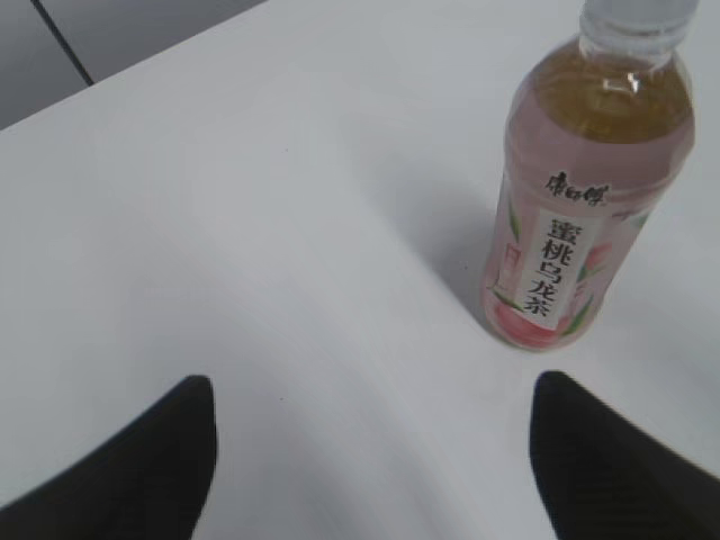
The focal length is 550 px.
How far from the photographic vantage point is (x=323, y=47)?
47.5 centimetres

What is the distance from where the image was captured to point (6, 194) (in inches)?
16.78

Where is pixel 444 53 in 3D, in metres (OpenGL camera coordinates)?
(0.069, 0.161, -0.452)

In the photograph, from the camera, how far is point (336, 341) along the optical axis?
32.9 centimetres

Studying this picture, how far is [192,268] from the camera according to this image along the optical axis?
36.9 cm

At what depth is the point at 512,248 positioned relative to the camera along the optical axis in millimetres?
245

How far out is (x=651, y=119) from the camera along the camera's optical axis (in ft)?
0.569

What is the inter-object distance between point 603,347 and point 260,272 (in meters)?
0.210

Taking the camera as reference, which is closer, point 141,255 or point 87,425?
point 87,425

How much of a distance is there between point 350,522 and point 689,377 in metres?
0.191

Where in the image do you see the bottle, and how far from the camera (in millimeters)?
(585, 215), 199 millimeters

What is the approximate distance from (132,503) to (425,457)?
229 mm

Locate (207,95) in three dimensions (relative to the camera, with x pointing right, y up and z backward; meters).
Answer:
(-0.126, 0.129, -0.460)

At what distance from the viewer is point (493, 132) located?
40.1 centimetres

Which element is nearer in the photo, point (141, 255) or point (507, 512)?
point (507, 512)

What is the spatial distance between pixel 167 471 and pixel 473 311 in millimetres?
256

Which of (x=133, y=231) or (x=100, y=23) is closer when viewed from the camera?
(x=133, y=231)

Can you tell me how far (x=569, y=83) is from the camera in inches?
7.12
